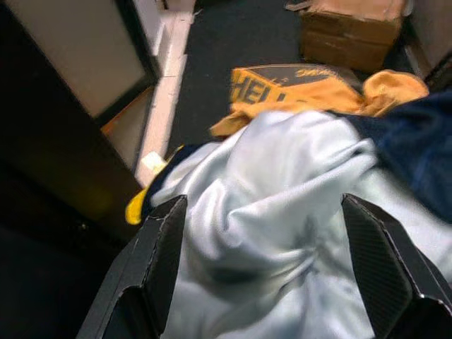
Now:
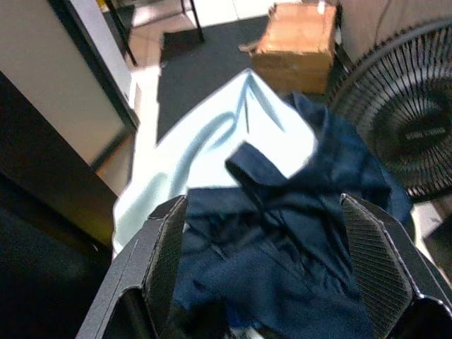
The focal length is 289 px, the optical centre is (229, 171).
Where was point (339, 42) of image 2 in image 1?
[409, 13]
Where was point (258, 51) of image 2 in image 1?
[311, 10]
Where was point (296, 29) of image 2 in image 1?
out of view
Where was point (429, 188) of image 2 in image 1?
out of view
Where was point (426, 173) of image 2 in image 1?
out of view
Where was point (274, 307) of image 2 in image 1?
out of view
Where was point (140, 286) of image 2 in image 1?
on the gripper
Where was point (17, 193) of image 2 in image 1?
out of view
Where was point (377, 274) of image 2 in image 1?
on the gripper
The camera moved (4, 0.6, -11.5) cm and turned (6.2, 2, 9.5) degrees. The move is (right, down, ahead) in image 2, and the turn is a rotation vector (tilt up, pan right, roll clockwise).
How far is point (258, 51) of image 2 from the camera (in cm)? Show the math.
In image 1: (311, 10)
Lens distortion: small
Without the rotation = (311, 10) rotated by (-6.2, -2, -9.5) degrees = (273, 40)
Parallax in x = 273 - 258 = 15 px
Pixels from centre = 273 - 229 = 44 px
Depth = (focal length * move right - pixels from centre * move ahead) / parallax = (289 * 4 - 44 * (-11.5)) / 15 = (1156 - (-506)) / 15 = 1662 / 15 = 110.8 cm
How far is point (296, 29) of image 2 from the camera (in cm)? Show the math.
In image 1: out of view, so can't triangulate
Depth by eye ~ 113.1 cm
